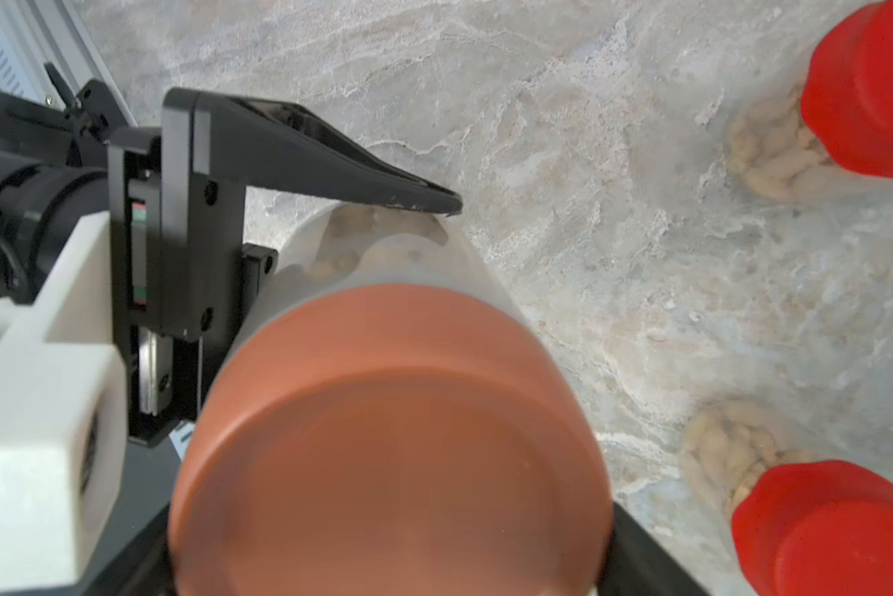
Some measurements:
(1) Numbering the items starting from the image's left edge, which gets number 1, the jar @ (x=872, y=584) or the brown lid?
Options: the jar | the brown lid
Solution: the brown lid
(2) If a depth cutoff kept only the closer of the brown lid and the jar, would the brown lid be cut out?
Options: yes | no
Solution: no
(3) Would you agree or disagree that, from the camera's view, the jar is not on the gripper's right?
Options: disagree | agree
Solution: disagree
